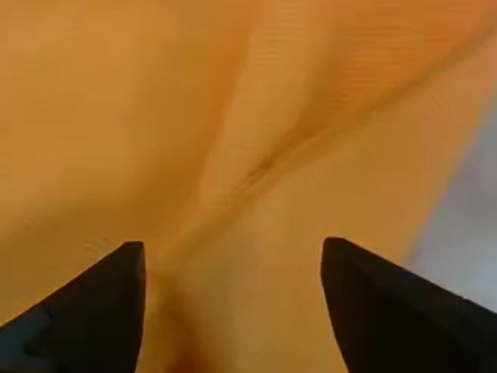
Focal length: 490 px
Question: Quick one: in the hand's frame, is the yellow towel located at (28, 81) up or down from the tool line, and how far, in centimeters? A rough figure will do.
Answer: Move 3 centimeters up.

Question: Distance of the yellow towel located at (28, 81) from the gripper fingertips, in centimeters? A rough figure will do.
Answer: 7 centimeters in a straight line.

